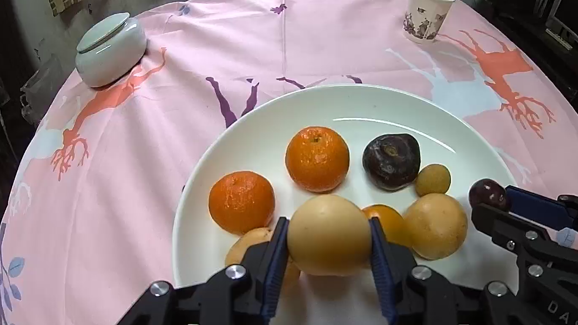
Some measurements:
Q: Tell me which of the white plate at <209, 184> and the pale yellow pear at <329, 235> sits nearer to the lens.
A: pale yellow pear
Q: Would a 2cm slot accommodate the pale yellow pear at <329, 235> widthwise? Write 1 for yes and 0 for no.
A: 0
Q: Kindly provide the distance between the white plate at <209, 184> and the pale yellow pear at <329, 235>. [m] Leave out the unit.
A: 0.11
